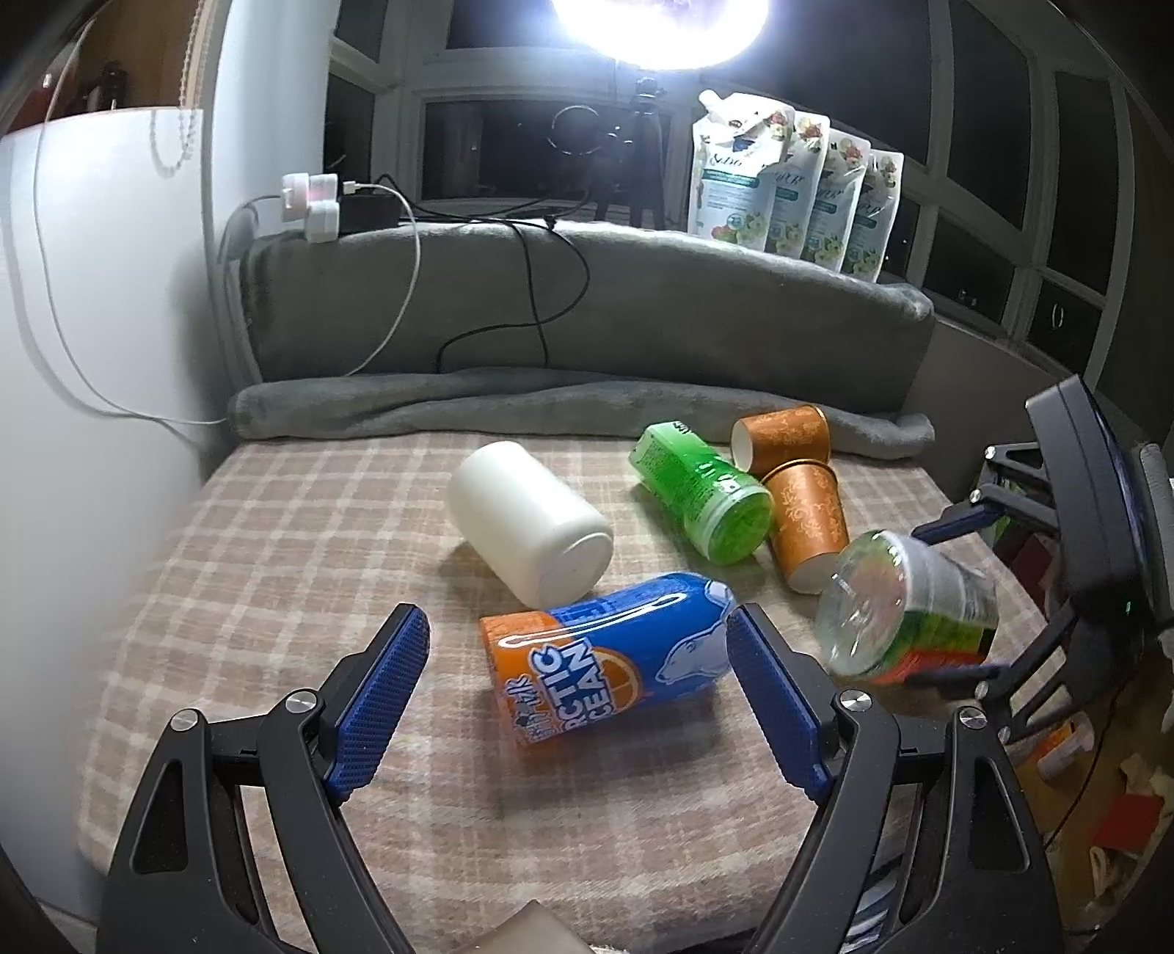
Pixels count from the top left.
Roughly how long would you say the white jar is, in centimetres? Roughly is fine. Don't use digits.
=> Eleven centimetres.
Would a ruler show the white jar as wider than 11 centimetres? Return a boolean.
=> False
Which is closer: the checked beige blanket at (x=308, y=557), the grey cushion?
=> The checked beige blanket.
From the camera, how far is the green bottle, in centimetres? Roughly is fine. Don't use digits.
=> Thirty centimetres.
